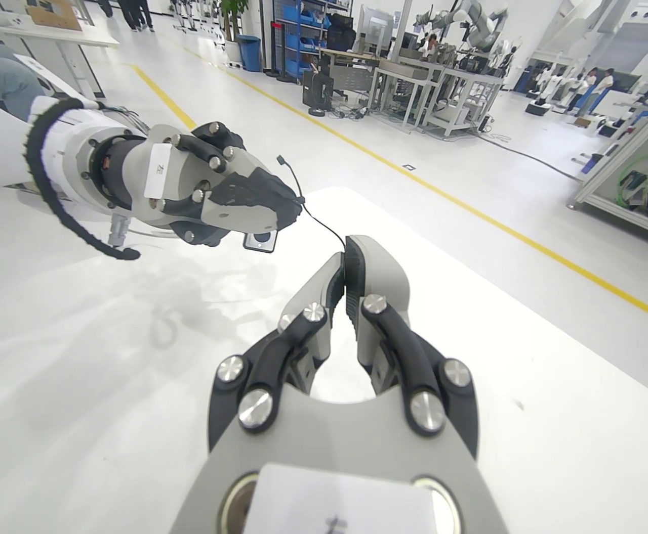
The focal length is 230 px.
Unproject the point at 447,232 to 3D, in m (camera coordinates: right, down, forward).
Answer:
(0.810, -0.131, 1.756)

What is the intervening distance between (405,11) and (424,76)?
0.989 metres

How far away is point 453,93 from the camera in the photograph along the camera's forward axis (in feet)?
11.367

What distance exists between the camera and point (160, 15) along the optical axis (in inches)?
200.99

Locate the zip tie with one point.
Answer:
[326, 229]

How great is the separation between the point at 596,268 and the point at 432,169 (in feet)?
5.412

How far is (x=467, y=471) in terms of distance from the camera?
0.157 ft

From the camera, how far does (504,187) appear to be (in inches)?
98.99

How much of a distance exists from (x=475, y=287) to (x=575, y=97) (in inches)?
291.91

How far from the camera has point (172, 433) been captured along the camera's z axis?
21.4 cm

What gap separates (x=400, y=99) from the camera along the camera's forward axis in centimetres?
391.0

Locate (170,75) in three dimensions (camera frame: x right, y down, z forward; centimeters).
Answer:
(-261.1, -262.6, 339.6)

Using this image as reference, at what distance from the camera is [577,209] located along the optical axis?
2.396 metres

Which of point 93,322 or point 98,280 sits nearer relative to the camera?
point 93,322

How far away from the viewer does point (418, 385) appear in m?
0.062

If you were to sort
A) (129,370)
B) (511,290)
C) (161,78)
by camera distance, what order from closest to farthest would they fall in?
(129,370) < (511,290) < (161,78)

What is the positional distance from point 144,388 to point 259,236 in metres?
0.198

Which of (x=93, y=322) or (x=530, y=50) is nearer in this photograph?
(x=93, y=322)
